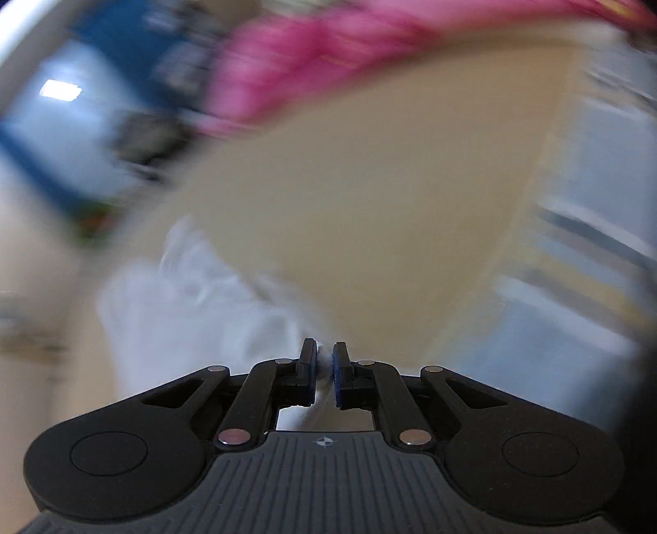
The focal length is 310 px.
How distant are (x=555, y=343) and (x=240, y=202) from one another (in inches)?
27.27

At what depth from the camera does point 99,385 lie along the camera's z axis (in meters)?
0.65

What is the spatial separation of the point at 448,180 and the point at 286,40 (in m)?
0.84

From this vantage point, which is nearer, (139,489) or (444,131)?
(139,489)

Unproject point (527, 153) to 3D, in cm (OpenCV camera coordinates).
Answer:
(24.7, -15.2, 29.8)

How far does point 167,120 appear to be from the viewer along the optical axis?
6.153ft

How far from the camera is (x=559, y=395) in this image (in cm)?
16.1

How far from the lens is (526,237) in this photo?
24.6 centimetres

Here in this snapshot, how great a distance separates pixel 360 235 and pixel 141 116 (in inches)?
91.73

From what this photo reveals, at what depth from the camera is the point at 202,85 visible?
5.585 feet

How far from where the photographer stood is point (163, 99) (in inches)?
77.21

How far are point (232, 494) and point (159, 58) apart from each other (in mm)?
2957

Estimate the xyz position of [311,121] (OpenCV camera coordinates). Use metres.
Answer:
(-0.047, -0.438, 0.790)

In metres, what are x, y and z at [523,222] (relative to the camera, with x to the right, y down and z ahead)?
(0.194, -0.053, 0.256)

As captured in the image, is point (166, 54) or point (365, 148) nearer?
point (365, 148)

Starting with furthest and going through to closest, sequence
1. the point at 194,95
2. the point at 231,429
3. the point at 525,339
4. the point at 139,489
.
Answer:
1. the point at 194,95
2. the point at 525,339
3. the point at 231,429
4. the point at 139,489

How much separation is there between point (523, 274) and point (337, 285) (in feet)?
0.67

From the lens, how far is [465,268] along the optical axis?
0.886ft

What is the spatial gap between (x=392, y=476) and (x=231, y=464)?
1.20 inches

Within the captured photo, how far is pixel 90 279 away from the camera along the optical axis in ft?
5.66

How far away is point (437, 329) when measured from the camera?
254 millimetres

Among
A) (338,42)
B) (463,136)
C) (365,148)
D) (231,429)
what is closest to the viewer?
(231,429)

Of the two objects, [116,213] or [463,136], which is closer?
[463,136]
